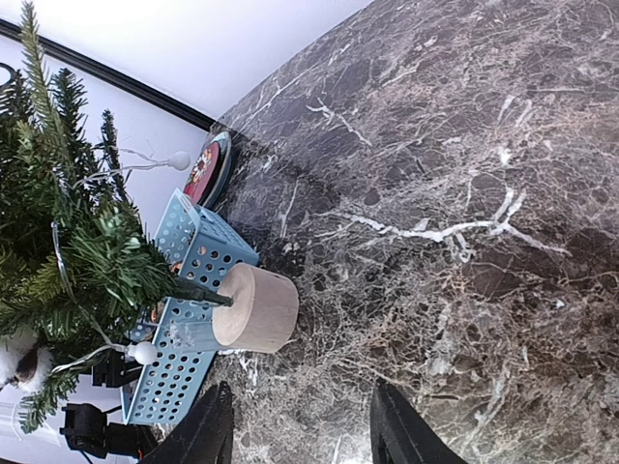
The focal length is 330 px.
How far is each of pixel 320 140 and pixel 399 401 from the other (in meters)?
0.323

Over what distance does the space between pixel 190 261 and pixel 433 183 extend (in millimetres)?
236

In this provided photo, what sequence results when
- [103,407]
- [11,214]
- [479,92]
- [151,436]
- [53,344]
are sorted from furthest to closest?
1. [103,407]
2. [151,436]
3. [479,92]
4. [53,344]
5. [11,214]

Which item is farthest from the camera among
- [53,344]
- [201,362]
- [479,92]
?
[201,362]

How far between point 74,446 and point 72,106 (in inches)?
21.09

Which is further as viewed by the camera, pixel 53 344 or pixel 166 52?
pixel 166 52

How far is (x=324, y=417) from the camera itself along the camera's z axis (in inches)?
8.73

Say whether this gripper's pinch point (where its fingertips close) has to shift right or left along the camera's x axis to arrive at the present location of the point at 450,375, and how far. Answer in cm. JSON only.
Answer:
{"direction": "right", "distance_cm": 8.5}

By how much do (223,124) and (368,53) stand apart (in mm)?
460

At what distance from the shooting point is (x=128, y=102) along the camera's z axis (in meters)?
0.752

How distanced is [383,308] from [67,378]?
0.744 feet

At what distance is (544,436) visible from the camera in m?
0.109

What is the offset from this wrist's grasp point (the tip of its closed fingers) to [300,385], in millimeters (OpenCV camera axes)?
(-1, 74, 161)

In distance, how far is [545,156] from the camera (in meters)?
0.158

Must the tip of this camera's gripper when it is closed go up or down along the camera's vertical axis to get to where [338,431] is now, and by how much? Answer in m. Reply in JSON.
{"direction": "down", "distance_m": 0.090}

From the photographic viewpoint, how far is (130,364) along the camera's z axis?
1.299 ft

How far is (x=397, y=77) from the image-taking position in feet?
0.967

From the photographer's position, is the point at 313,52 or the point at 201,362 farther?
the point at 313,52

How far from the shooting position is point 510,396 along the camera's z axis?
0.132 m

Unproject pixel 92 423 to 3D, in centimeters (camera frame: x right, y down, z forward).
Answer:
(-35.2, 32.4, 41.8)

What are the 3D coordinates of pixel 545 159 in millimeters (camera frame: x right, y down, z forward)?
(147, -43, 158)

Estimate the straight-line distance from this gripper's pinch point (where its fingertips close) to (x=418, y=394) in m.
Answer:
0.116

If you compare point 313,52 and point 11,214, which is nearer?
point 11,214

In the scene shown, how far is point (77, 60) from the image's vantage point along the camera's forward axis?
25.13 inches

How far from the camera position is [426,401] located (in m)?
0.168

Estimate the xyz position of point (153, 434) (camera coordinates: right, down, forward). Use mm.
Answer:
(-256, 352, 464)

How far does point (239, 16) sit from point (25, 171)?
524 millimetres
